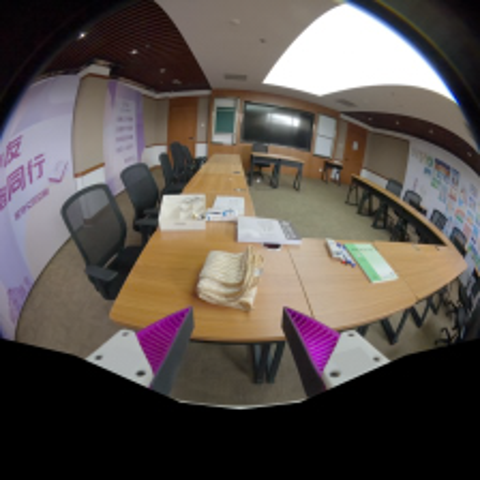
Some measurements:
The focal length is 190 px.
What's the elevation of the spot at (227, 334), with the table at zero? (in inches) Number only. 0.0
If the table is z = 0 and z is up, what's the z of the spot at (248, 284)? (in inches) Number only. 2.7
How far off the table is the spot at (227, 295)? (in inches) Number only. 1.3
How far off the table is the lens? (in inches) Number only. 16.9
